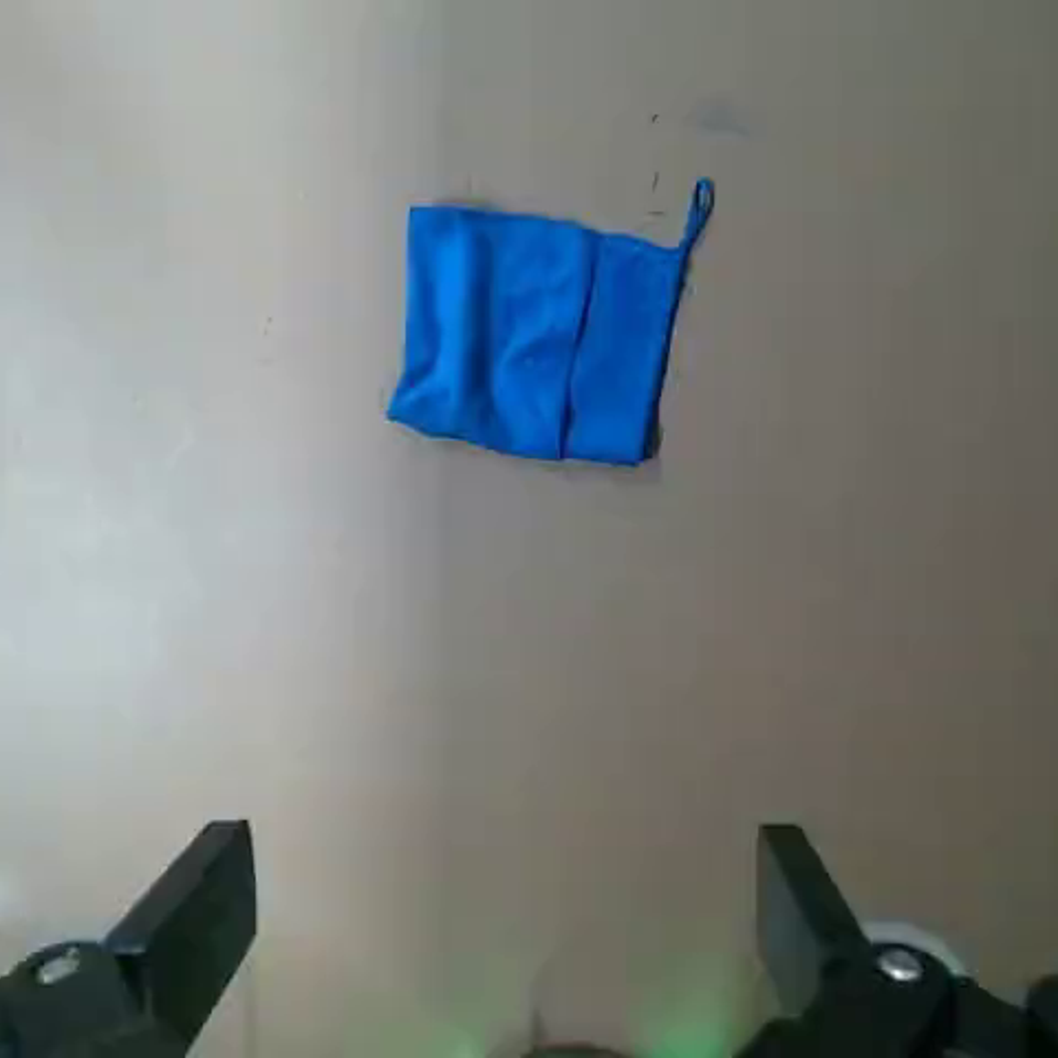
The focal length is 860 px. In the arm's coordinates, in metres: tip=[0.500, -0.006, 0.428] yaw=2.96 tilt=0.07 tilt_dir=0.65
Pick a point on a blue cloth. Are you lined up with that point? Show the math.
Blue cloth: pixel (538, 336)
Going straight down, the gripper lands at: (578, 507)
Gap right in the picture: about -0.025 m
Gap up in the picture: about 0.113 m
Picture right, in the arm's axes = (cos(yaw), sin(yaw)) = (cos(2.96), sin(2.96)) = (-0.984, 0.181)
Picture up, in the arm's axes = (-sin(yaw), cos(yaw)) = (-0.181, -0.984)
Move = gap right * picture right + gap up * picture up = -0.025 * (-0.984, 0.181) + 0.113 * (-0.181, -0.984) = (0.004, -0.116) m
Goal = tip + move = (0.500, -0.006) + (0.004, -0.116) = (0.504, -0.122) m
Distance to move = sqrt(0.004^2 + (-0.116)^2) = 0.116 m
Lined up (within 0.02 m)? 0.116 >= 0.02, so no
